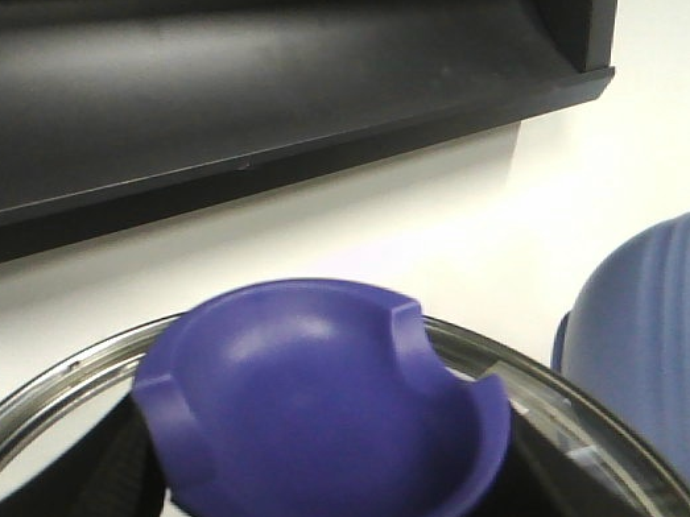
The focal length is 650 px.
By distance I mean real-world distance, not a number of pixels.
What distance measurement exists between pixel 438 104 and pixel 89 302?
22.9cm

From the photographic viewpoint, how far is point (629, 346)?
0.217 meters

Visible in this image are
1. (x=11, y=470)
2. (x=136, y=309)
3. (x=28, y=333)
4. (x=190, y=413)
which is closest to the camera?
(x=190, y=413)

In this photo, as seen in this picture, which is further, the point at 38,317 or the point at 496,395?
the point at 38,317

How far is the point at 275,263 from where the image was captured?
1.355 ft

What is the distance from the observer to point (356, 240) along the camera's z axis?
0.454m

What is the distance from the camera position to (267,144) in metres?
0.317

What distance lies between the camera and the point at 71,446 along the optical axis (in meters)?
0.085

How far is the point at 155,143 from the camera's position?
0.942 ft

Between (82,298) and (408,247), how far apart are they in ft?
0.793

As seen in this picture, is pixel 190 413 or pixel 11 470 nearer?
pixel 190 413

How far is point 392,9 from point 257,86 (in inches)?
4.70

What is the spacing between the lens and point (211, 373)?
114mm

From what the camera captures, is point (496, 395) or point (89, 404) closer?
point (496, 395)

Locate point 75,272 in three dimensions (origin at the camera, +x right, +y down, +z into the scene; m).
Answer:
(-0.139, 0.007, 0.331)

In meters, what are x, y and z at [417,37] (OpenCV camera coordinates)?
(0.044, -0.136, 0.400)

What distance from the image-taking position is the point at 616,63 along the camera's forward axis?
23.91 inches

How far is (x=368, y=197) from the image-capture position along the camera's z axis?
17.82 inches

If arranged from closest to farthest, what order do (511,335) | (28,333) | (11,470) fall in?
(11,470)
(28,333)
(511,335)

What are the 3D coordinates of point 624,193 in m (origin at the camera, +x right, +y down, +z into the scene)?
(0.283, -0.066, 0.674)

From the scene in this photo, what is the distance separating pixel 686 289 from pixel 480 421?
0.138 m

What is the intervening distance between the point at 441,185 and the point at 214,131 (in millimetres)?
235

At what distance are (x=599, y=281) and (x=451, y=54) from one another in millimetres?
215
